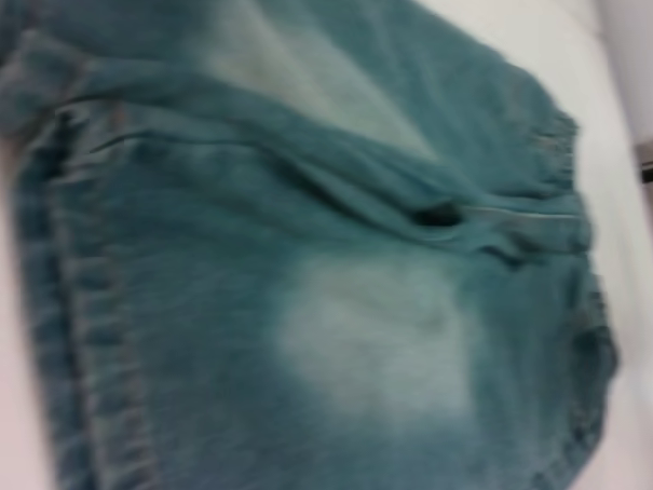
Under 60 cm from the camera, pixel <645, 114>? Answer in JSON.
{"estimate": false}

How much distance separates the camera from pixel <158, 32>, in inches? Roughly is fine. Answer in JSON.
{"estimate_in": 10}

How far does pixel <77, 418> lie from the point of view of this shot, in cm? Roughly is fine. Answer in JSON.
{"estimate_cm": 19}

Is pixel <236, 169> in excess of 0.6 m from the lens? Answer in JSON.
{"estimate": false}

